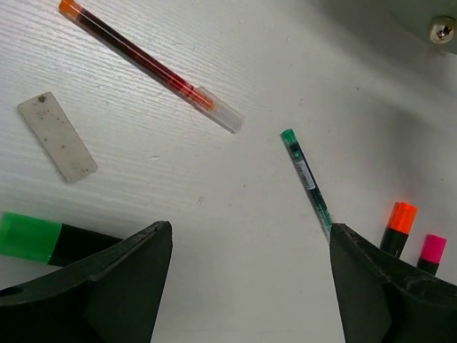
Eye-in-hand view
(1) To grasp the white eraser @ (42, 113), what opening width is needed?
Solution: 2.1 cm
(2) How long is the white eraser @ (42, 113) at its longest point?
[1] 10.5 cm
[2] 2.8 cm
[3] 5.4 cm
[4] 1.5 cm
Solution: 3
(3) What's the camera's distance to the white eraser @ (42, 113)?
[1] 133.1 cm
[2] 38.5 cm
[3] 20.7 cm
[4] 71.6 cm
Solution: 3
